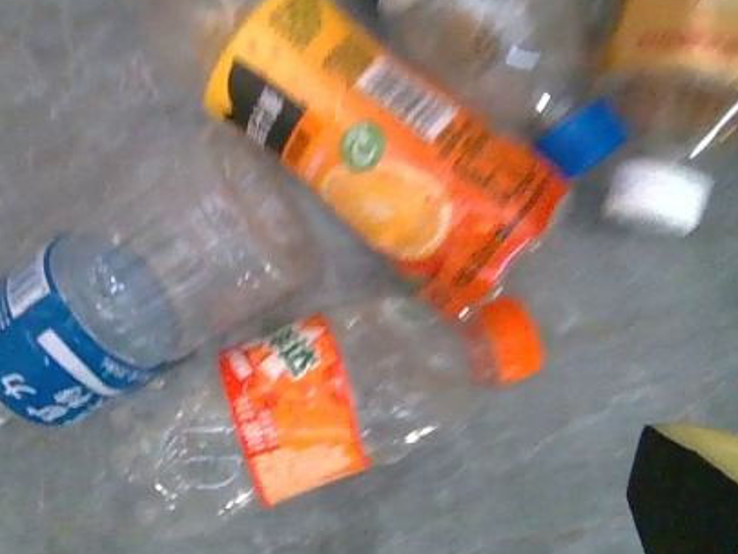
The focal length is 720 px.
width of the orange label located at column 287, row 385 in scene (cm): 4
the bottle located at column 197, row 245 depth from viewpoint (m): 0.23
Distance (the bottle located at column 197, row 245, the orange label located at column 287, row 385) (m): 0.06
